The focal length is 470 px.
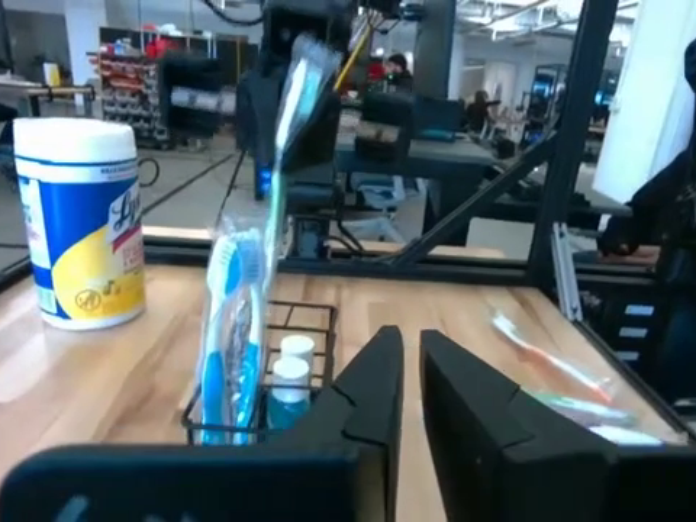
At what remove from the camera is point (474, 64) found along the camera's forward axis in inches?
148.90

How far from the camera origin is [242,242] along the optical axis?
24.9 centimetres

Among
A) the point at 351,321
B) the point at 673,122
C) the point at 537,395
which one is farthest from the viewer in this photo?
the point at 673,122

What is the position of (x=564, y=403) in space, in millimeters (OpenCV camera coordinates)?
(208, 137, 438)

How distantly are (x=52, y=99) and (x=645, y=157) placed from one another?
4694 millimetres

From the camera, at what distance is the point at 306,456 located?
35 millimetres

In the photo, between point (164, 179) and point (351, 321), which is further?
point (164, 179)

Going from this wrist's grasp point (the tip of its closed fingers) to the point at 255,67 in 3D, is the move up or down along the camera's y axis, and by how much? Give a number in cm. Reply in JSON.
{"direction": "up", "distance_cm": 15.3}

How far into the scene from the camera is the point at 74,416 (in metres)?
0.389

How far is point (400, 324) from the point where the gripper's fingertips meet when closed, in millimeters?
483

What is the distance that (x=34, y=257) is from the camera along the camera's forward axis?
1.642 feet

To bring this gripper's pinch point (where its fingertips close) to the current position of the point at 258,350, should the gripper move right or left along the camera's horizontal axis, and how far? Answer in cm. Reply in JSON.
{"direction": "left", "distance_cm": 6.6}

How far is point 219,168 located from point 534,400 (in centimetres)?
494.5

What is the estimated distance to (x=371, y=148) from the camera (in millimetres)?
373

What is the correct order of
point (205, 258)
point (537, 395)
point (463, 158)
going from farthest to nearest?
point (463, 158), point (205, 258), point (537, 395)

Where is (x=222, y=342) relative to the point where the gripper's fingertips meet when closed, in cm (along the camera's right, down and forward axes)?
(-8.3, 2.5, 15.1)

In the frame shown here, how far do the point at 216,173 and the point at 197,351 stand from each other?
14.742 feet

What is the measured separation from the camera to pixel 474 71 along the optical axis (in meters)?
3.793

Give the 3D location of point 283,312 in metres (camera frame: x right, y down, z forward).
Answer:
(-0.080, 0.065, 0.593)

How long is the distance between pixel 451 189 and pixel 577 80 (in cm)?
47.0

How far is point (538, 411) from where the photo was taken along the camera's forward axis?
66mm

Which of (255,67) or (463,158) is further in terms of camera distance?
(463,158)

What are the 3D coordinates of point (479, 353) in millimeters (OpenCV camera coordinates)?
(149, 105, 526)

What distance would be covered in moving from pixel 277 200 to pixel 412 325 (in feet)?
1.142

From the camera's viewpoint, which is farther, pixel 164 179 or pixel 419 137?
pixel 164 179

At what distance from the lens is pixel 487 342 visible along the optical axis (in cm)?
55.4

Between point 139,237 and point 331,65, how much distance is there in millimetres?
328
